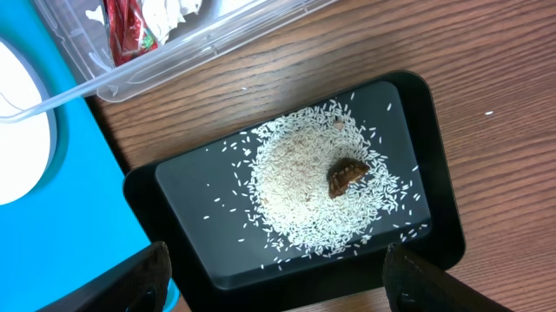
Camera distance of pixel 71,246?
0.33 meters.
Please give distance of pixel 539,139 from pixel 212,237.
0.33 meters.
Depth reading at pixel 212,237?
0.31 meters.
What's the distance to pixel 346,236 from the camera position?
0.30 meters.
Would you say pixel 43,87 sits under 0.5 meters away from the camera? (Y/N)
Y.
